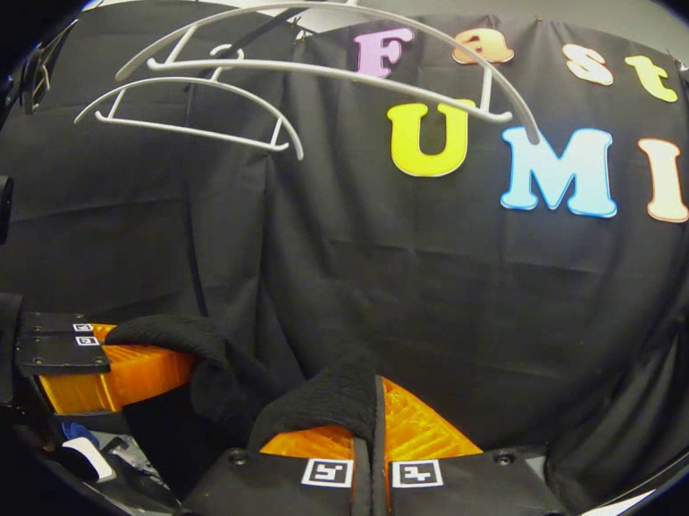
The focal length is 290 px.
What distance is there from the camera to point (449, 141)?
785mm

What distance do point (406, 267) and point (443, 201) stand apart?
26.0 cm

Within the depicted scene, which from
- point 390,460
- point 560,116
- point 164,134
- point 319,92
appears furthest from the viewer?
point 319,92

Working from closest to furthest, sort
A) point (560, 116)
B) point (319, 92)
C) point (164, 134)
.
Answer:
point (560, 116) → point (164, 134) → point (319, 92)

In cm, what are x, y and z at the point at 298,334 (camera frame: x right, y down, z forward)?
(-18.6, 33.8, 107.7)

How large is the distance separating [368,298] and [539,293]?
0.54 metres

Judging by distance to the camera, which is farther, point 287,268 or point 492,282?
point 287,268

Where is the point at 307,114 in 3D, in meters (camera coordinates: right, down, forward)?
(-0.167, -0.678, 1.054)

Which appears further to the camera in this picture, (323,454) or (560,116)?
(560,116)

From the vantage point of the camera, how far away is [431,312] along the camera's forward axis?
2.732ft

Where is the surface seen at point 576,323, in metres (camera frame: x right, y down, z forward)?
(0.653, 0.215, 0.593)

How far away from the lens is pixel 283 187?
43.94 inches

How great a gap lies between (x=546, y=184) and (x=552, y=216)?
0.11m

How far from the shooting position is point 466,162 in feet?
2.50

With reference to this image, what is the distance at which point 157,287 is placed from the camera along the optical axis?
806 mm

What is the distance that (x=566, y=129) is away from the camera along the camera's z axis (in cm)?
56.9

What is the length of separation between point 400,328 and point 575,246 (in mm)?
610

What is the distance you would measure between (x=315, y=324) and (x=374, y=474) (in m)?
1.02

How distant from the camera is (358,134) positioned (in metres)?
0.96

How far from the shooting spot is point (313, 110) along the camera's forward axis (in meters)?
1.06

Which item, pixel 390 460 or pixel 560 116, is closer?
pixel 390 460

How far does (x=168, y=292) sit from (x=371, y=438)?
971mm

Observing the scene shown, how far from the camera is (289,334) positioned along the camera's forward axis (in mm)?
1099
